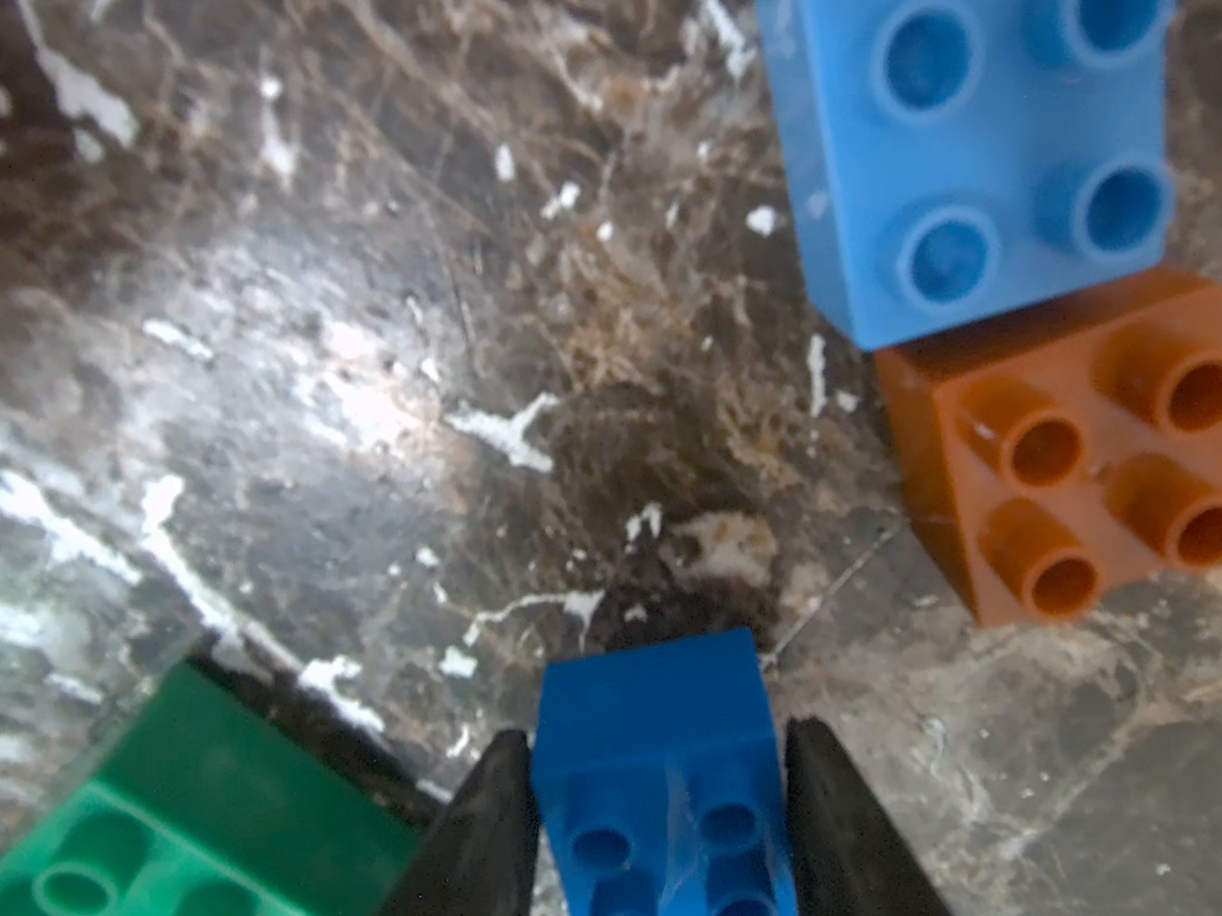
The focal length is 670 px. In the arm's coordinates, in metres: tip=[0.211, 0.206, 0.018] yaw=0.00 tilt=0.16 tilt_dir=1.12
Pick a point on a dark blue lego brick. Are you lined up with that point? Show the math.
Dark blue lego brick: pixel (654, 755)
Where the gripper would land: (664, 766)
Gap right in the image: about -0.002 m
Gap up in the image: about 0.010 m
Image right, in the arm's axes = (cos(yaw), sin(yaw)) = (cos(0.00), sin(0.00)) = (1.000, 0.000)
Image up, in the arm's axes = (-sin(yaw), cos(yaw)) = (0.000, 1.000)
Move = gap right * image right + gap up * image up = -0.002 * (1.000, 0.000) + 0.010 * (0.000, 1.000) = (-0.002, 0.010) m
Target = tip + move = (0.211, 0.206) + (-0.002, 0.010) = (0.209, 0.216) m
Length of the move = sqrt((-0.002)^2 + 0.010^2) = 0.010 m
Lined up (within 0.02 m)? 0.010 < 0.02, so yes
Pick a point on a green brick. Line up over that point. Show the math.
Green brick: pixel (212, 863)
Where the gripper would land: (664, 766)
Gap right in the image: about -0.058 m
Gap up in the image: about -0.003 m
Image right, in the arm's axes = (cos(yaw), sin(yaw)) = (cos(0.00), sin(0.00)) = (1.000, 0.000)
Image up, in the arm's axes = (-sin(yaw), cos(yaw)) = (0.000, 1.000)
Move = gap right * image right + gap up * image up = -0.058 * (1.000, 0.000) + (-0.003) * (0.000, 1.000) = (-0.058, -0.003) m
Target = tip + move = (0.211, 0.206) + (-0.058, -0.003) = (0.153, 0.203) m
Length of the move = sqrt((-0.058)^2 + (-0.003)^2) = 0.058 m
Already lined up (within 0.02 m)? 0.058 >= 0.02, so no
